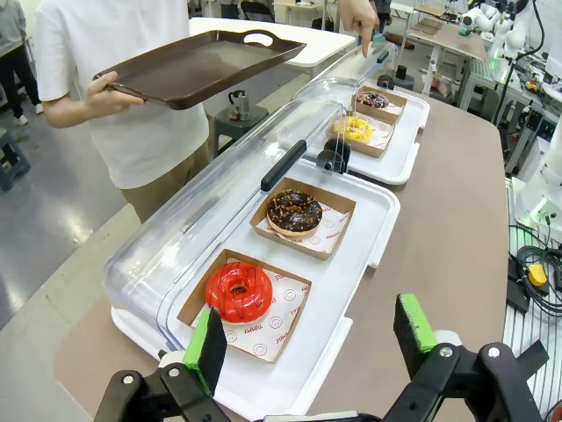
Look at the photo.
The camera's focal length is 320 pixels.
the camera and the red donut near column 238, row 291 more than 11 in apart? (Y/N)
Y
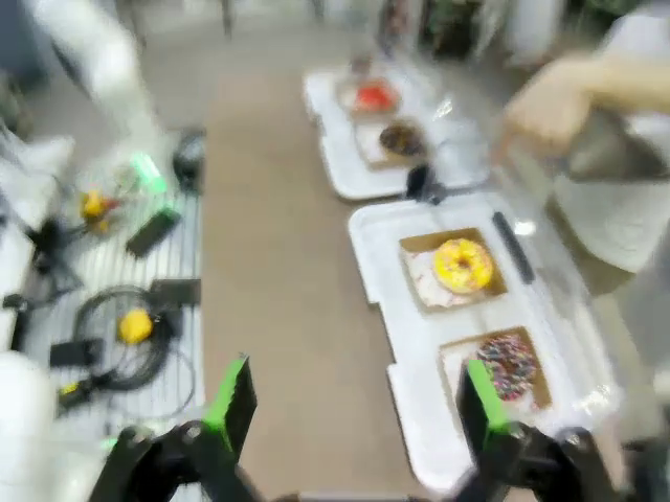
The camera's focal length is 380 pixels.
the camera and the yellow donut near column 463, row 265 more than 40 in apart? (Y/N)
N
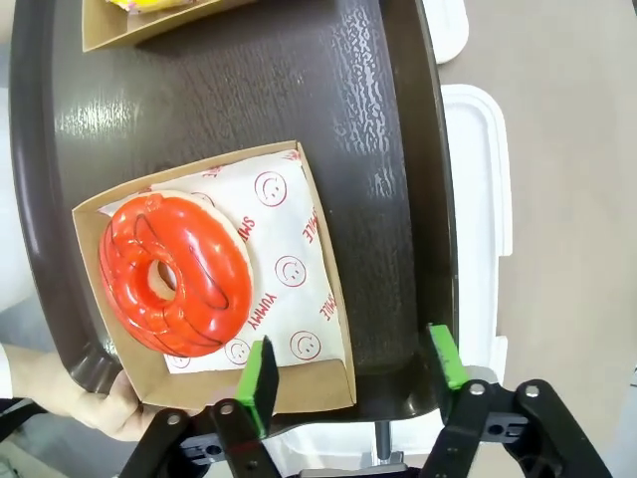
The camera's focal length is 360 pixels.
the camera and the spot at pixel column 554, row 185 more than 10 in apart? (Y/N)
Y
